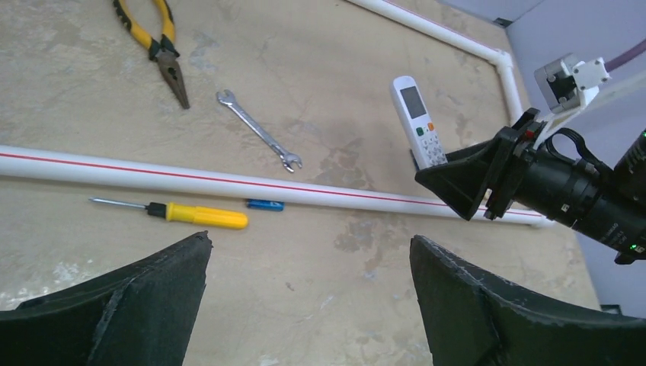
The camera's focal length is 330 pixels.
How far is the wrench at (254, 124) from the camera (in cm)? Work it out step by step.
Physical size ≈ 12.1 cm
Opposite edges: (223, 93), (292, 162)
Apparent size = √((292 − 223)² + (162 − 93)²) = 98 px
Depth = focal length × physical size / apparent size = 330 × 12.1 / 98 = 40.7 cm
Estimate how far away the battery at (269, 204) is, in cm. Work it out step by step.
Physical size ≈ 4.3 cm
Opposite edges: (246, 203), (283, 206)
Apparent size = √((283 − 246)² + (206 − 203)²) = 37 px
Depth = focal length × physical size / apparent size = 330 × 4.3 / 37 = 38.4 cm
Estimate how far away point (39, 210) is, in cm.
28.3
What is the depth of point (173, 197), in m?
0.34
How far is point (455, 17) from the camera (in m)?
0.74
